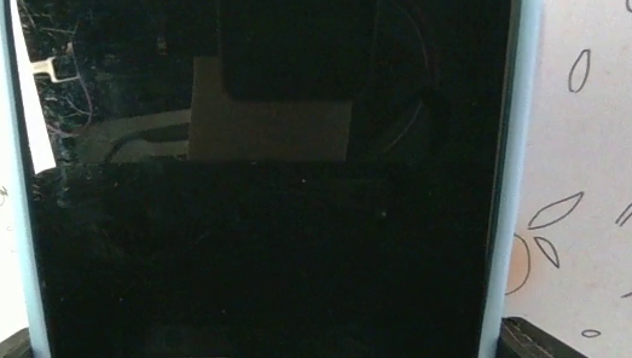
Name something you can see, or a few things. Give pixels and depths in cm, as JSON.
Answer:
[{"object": "black phone", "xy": [267, 175], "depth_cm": 8.2}, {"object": "light-blue case", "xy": [521, 91], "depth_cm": 7.9}]

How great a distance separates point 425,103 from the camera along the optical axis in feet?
0.262

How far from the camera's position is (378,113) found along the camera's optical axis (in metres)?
0.080

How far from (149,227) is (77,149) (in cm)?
1.7

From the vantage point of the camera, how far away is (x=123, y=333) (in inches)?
3.38

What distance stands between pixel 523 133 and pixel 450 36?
0.062 ft

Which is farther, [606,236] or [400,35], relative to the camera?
[606,236]

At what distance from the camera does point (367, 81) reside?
7.8 centimetres

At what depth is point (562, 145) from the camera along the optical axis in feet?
0.302

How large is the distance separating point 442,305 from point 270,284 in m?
0.029

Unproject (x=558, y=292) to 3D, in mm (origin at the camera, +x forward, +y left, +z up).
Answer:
(101, -44, -21)

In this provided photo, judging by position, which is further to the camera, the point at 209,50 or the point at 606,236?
the point at 606,236

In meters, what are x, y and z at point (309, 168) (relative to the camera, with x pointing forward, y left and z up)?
(0.082, 0.001, 0.002)

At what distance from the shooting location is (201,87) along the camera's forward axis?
76mm

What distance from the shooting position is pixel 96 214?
0.262 ft

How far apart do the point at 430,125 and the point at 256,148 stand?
0.088 feet

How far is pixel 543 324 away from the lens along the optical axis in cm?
10.2
